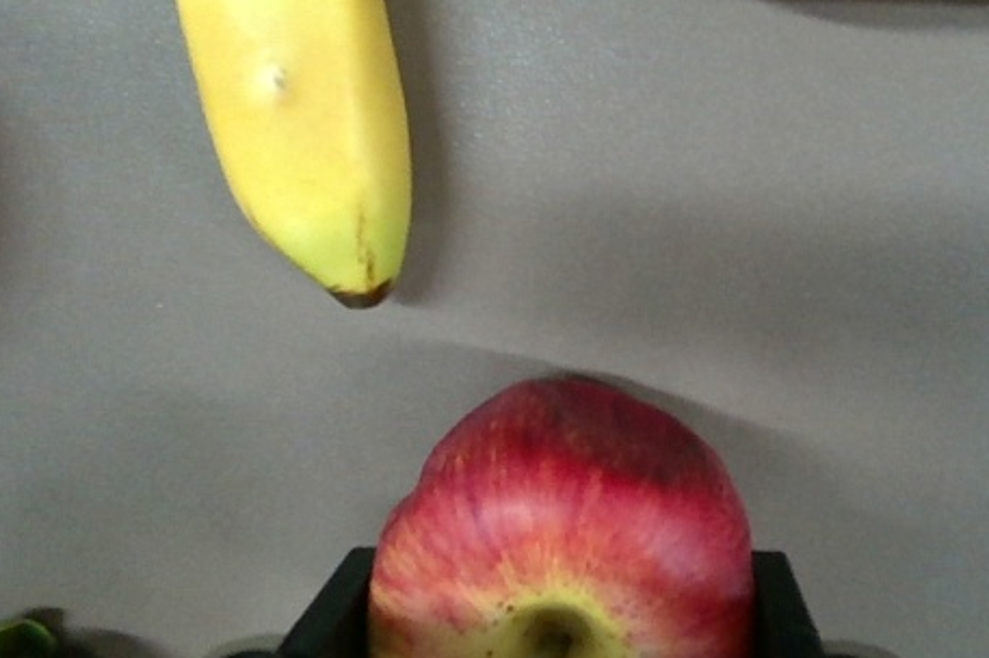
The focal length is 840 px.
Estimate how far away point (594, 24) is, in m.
0.174
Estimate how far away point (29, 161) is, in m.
0.184
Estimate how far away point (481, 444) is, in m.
0.143
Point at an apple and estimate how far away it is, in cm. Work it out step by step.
Location: (561, 594)
Opposite edges: (371, 593), (752, 593)
Span in the image = 752 - 371 = 381 px
Physical span ≈ 6.2 cm
Distance = focal length * physical span / span in the image = 840 * 6.2 / 381 = 13.7 cm
